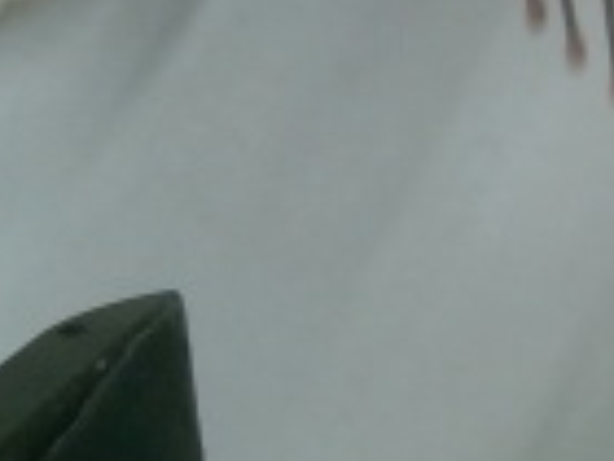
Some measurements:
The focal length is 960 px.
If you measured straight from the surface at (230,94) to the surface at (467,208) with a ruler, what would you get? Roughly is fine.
6 cm.
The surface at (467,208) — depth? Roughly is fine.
20 cm.
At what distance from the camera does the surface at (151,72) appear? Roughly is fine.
23 cm.
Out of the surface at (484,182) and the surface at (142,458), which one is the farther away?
The surface at (484,182).
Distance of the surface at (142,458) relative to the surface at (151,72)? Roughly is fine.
16 cm.
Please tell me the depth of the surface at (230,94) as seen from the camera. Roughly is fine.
22 cm.
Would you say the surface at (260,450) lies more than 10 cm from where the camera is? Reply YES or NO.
YES.
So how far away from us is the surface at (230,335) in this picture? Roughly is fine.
20 cm.
